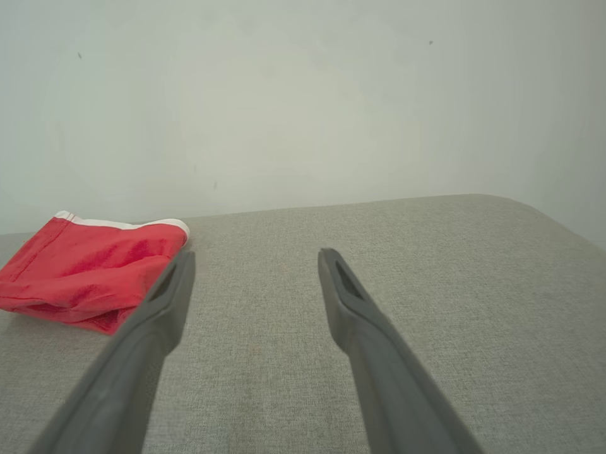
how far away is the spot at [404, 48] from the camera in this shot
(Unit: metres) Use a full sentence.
The camera sees the spot at [404, 48] at a depth of 0.527 metres.
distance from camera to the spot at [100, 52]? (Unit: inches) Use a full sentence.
From the viewpoint of this photo, the spot at [100, 52] is 19.2 inches away.
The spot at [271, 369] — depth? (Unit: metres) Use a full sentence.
The spot at [271, 369] is at a depth of 0.206 metres.
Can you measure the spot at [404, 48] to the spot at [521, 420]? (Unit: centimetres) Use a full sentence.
The distance from the spot at [404, 48] to the spot at [521, 420] is 52.9 centimetres.
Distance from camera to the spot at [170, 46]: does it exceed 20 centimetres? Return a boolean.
True
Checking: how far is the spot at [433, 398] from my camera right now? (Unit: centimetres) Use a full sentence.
The spot at [433, 398] has a depth from the camera of 6.0 centimetres.
